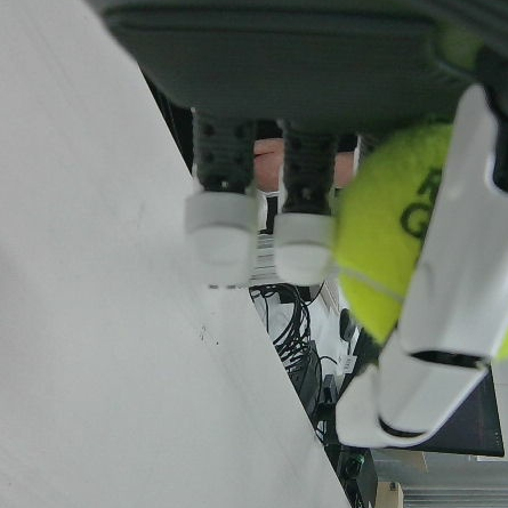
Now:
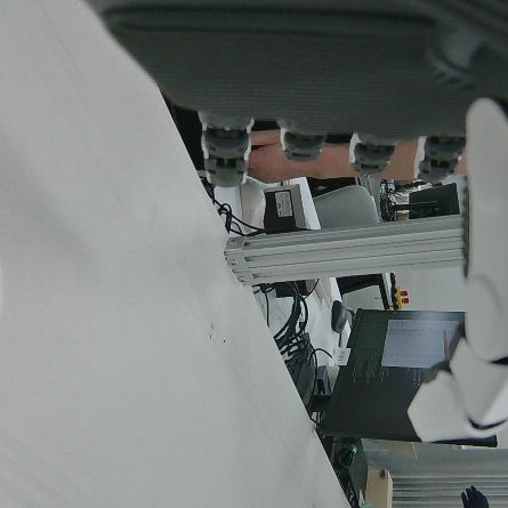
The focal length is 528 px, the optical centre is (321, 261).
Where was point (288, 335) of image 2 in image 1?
[289, 340]
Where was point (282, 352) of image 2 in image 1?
[283, 358]
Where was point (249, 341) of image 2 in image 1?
[245, 345]
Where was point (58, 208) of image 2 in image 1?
[36, 202]
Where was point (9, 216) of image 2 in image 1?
out of view
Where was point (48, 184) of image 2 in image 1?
[25, 177]
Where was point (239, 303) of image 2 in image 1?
[234, 305]
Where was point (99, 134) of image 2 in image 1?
[83, 129]
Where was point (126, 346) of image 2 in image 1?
[108, 344]
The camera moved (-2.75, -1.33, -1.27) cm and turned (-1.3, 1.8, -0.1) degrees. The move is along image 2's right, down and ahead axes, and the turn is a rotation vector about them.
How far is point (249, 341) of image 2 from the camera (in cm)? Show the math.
Match in image 1: (245, 345)
Lens distortion: small
Corrected for the turn = (245, 345) rotated by (1.3, -1.8, 0.1) degrees = (228, 333)
Disparity in x = 228 - 249 = -21 px
Pixels from centre = 228 - 321 = -93 px
Depth = (focal length * move right - pixels from centre * move ahead) / disparity = (528 * (-2.75) - (-93) * (-1.27)) / (-21) = (-1452 - 118.11) / (-21) = -1570.11 / (-21) = 74.8 cm
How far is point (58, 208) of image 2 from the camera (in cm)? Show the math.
Match in image 1: (36, 202)
Lens distortion: small
Corrected for the turn = (36, 202) rotated by (1.3, -1.8, 0.1) degrees = (13, 188)
Disparity in x = 13 - 58 = -45 px
Pixels from centre = 13 - 321 = -308 px
Depth = (focal length * move right - pixels from centre * move ahead) / disparity = (528 * (-2.75) - (-308) * (-1.27)) / (-45) = (-1452 - 391.16) / (-45) = -1843.16 / (-45) = 41.0 cm
